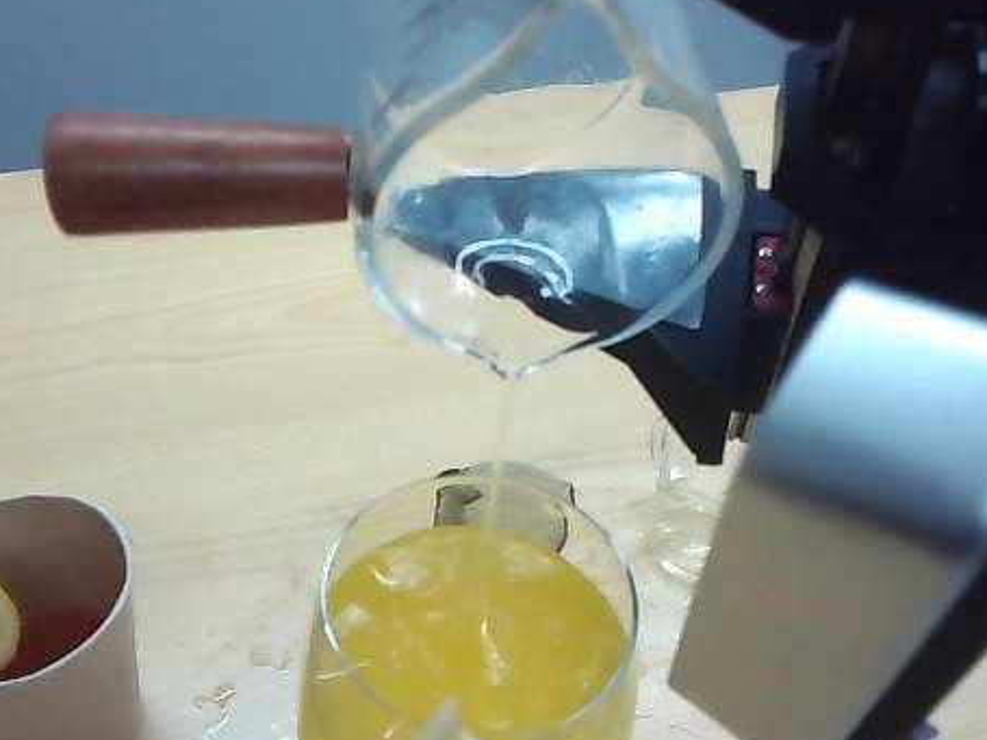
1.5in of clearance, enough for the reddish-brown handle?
Yes
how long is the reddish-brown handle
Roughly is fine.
2in
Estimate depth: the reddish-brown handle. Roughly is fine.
6in
